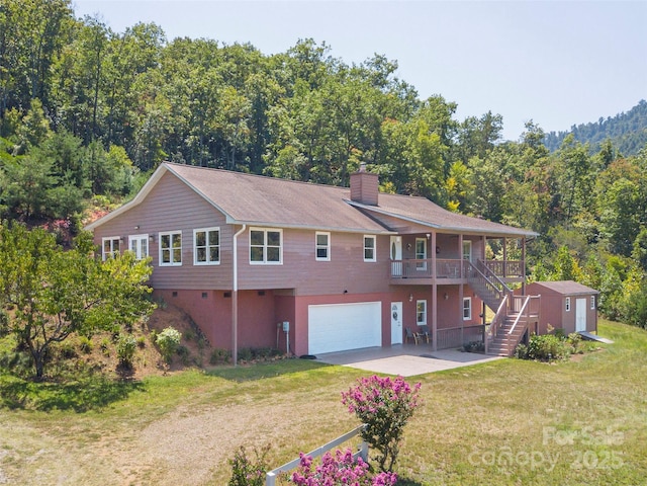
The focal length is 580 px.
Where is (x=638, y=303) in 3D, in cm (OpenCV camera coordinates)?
(1789, 342, 3316)

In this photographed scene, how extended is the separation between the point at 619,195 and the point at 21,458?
53.9 m

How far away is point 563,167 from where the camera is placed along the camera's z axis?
64.4 metres

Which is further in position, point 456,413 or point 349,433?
point 456,413

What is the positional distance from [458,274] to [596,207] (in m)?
41.3

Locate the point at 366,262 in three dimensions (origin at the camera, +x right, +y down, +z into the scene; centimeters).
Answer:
(180, 83, 2448)

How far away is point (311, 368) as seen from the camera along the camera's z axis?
759 inches

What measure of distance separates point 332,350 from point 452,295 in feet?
28.3

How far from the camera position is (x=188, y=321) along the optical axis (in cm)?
2136

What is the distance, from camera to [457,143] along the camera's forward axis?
77.2 meters

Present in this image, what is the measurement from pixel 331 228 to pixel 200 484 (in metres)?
14.1

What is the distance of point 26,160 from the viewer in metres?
28.8

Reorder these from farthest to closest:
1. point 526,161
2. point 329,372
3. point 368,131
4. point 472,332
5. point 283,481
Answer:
point 526,161 > point 368,131 > point 472,332 > point 329,372 > point 283,481

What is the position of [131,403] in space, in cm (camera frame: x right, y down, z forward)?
(-464, 388, 1413)

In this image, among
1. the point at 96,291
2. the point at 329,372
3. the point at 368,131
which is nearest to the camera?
the point at 96,291

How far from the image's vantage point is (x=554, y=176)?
2464 inches

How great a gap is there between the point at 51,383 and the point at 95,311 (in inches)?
85.7

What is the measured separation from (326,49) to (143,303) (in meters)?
55.7

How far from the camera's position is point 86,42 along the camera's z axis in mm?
42469

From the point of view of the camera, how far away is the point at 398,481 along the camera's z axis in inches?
366

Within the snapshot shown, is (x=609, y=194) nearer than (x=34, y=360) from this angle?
No

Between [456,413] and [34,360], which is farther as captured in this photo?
[34,360]

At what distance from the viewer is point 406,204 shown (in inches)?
1250
